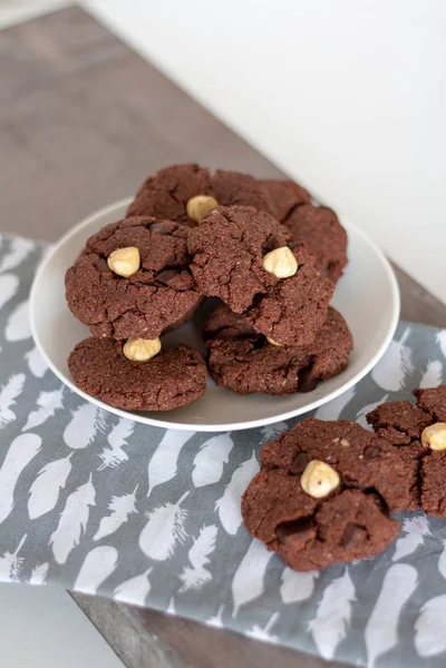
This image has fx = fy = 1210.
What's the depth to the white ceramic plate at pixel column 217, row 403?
Its depth is about 23.6 in.
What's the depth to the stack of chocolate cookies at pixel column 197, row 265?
Its depth is about 22.1 in.
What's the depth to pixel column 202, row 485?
Its depth is about 22.8 in.
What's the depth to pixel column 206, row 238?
Its depth is about 22.2 in.
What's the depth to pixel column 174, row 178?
Its depth is about 25.1 in.
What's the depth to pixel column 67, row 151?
Its depth is about 33.2 in.
